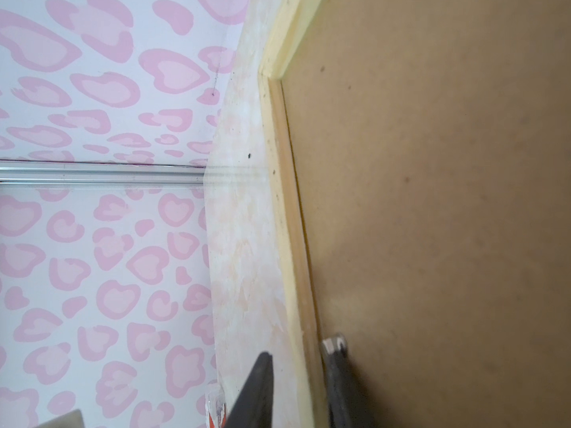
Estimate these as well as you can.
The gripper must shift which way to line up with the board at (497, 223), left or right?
right
